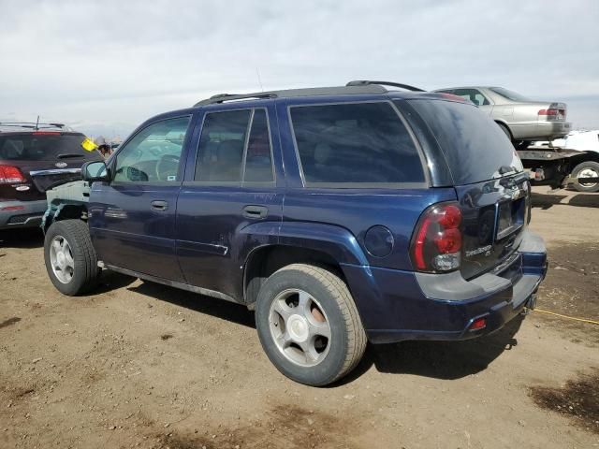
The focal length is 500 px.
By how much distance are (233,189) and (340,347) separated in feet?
4.30

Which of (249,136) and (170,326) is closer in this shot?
(249,136)

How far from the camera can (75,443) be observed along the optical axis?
272 centimetres

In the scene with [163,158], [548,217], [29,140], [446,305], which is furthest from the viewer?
[548,217]

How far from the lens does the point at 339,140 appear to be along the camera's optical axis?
3084 millimetres

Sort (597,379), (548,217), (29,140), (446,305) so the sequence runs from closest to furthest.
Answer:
1. (446,305)
2. (597,379)
3. (29,140)
4. (548,217)

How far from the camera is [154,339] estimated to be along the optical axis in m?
4.07

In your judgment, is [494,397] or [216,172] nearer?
[494,397]

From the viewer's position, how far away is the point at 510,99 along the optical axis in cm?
1041

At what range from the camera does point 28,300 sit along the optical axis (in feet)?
16.5

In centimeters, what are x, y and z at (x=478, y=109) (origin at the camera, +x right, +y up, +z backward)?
(129, 82, -362)

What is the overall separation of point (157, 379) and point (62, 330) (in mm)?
1364

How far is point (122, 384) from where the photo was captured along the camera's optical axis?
334 centimetres

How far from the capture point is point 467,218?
8.97ft

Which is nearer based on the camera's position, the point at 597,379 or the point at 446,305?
the point at 446,305

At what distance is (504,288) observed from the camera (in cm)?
288

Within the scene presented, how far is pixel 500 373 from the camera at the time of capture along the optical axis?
3.38 meters

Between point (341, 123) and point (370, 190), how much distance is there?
511 millimetres

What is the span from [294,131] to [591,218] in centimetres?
771

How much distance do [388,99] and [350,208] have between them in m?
0.70

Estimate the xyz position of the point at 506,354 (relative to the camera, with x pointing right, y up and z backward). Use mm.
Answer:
(1506, -949, -3660)

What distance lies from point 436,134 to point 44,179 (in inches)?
241

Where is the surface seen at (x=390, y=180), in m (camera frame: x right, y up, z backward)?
(0.51, 0.25, -2.83)
